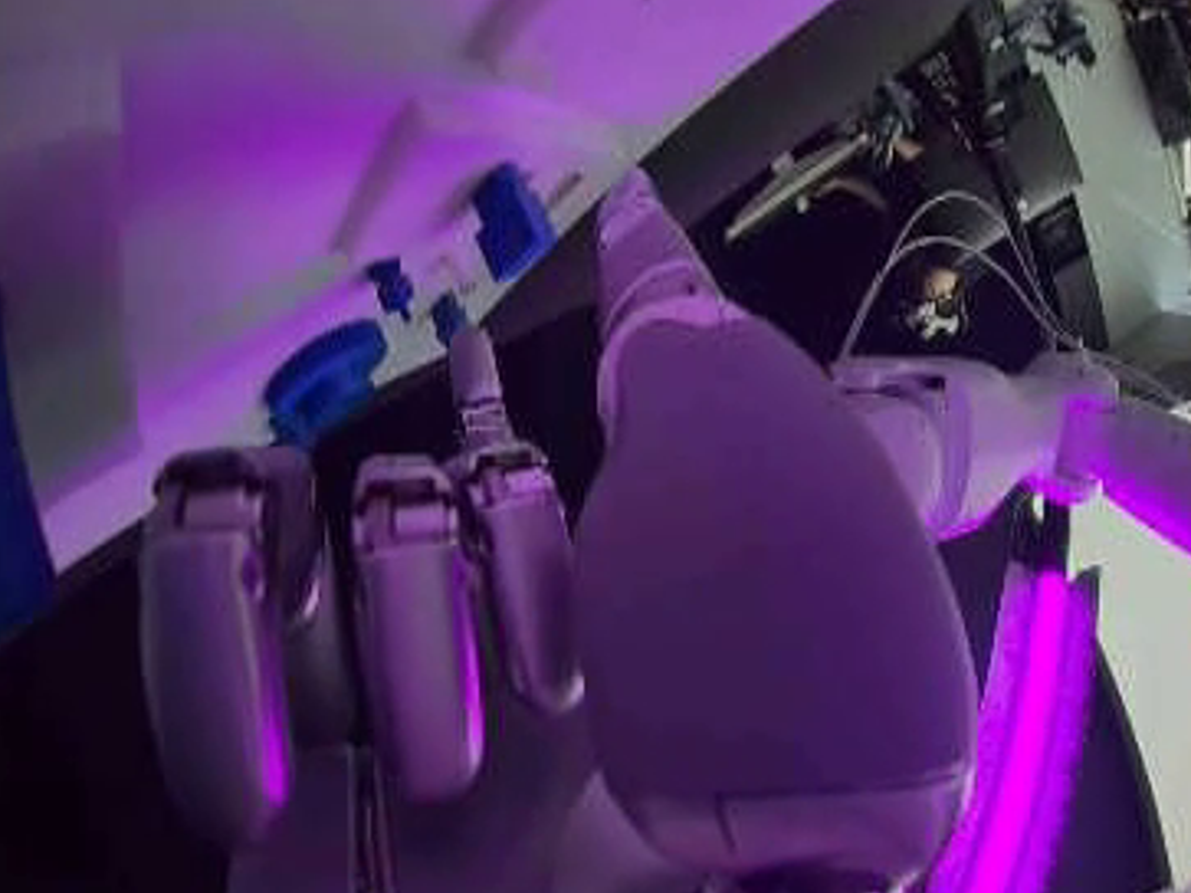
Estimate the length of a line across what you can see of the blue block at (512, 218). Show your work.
Physical size ~ 2.2 cm
Edges: (481, 234), (543, 204)
Apparent size = sqrt((543 - 481)**2 + (234 - 204)**2) = 69 px
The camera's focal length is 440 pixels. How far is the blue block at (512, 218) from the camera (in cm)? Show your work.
Distance = focal length * physical size / apparent size = 440 * 2.2 / 69 = 14.0 cm
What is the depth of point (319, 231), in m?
0.107
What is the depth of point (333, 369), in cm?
16.8
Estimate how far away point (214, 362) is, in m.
0.114
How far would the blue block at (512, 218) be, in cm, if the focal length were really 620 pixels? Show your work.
Distance = focal length * physical size / apparent size = 620 * 2.2 / 69 = 19.8 cm
